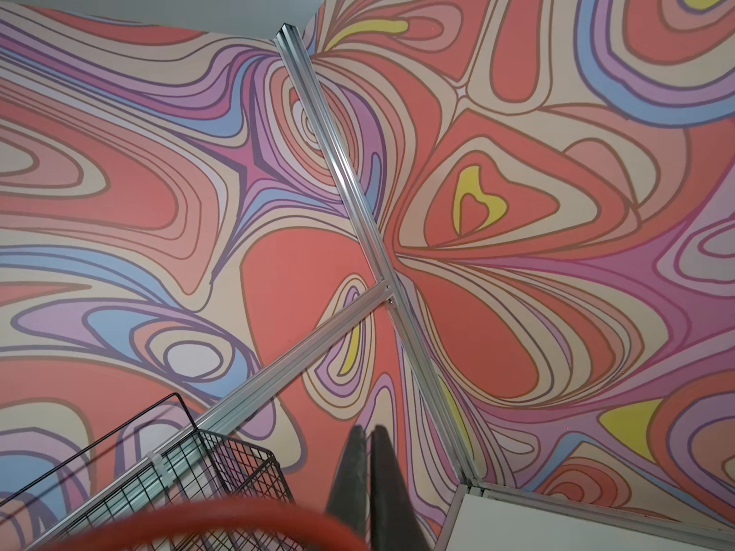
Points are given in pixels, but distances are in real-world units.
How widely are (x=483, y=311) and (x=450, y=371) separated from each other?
16.4cm

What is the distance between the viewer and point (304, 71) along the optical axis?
0.58 m

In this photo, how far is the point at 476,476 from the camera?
713 mm

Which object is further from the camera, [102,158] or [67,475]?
[102,158]

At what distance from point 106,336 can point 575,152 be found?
0.60 m

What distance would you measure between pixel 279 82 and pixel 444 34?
30.7cm

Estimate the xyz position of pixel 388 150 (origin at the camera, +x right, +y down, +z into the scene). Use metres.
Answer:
(0.038, -0.214, 0.561)

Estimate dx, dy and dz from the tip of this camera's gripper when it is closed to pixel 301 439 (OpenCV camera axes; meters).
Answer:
(-0.099, 0.182, 0.374)

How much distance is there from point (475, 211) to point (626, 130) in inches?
7.98

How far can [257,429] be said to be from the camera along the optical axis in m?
0.43

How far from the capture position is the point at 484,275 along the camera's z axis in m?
0.54

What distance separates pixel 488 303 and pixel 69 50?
675 millimetres

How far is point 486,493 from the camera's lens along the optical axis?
66.6 centimetres

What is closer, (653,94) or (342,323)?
(653,94)

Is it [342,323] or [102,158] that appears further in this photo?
[342,323]

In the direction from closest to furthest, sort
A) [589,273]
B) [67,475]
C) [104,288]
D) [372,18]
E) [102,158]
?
[67,475] → [104,288] → [102,158] → [589,273] → [372,18]

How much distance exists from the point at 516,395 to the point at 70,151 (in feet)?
2.45

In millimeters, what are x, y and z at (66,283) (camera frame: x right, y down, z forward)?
(-317, 8, 322)

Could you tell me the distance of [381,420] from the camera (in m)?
0.59

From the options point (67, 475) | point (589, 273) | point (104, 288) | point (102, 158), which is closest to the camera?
point (67, 475)

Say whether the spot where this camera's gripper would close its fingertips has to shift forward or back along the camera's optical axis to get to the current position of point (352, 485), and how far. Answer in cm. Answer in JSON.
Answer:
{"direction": "back", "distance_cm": 2.5}

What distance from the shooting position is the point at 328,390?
0.52 m

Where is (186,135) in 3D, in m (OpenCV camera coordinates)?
(-0.261, -0.189, 0.440)

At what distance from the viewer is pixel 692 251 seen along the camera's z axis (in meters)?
0.38

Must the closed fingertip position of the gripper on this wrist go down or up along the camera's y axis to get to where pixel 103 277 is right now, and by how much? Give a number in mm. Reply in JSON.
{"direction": "up", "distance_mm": 47}

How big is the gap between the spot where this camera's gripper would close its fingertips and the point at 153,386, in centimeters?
36.5

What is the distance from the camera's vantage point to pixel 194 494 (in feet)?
1.17
